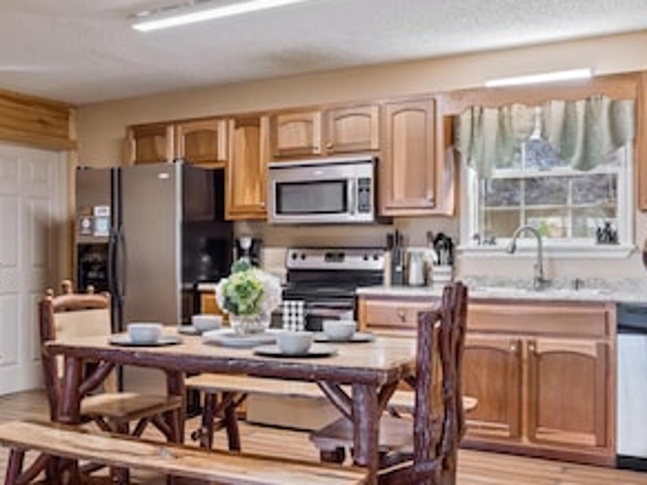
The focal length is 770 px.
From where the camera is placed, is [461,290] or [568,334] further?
[568,334]

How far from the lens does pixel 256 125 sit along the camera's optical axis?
5.50 m

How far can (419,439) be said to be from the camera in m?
2.78

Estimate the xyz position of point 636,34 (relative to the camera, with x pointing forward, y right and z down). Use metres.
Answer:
(4.64, 1.78, -1.19)

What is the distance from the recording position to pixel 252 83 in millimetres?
5748

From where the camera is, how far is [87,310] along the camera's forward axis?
3.71m

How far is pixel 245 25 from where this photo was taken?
4290mm

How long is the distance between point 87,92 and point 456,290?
402 centimetres

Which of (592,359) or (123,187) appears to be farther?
(123,187)

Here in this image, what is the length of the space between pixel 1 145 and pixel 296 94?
7.84 feet

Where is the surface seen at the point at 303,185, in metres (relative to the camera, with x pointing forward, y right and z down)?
(5.28, -0.15, -0.39)

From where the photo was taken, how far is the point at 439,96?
4.99m

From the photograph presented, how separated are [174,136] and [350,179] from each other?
1515mm

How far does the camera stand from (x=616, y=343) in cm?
416

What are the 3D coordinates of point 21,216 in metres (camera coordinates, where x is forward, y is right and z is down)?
(6.08, -2.47, -0.21)

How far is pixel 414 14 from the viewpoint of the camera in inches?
164

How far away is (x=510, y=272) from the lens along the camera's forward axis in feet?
16.5

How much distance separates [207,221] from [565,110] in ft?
8.21

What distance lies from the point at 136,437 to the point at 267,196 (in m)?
2.58

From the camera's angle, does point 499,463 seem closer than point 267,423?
Yes

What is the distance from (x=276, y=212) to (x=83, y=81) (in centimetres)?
175

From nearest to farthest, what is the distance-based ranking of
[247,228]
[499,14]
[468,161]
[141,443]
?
1. [141,443]
2. [499,14]
3. [468,161]
4. [247,228]

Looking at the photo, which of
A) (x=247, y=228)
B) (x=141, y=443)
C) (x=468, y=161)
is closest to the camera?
(x=141, y=443)
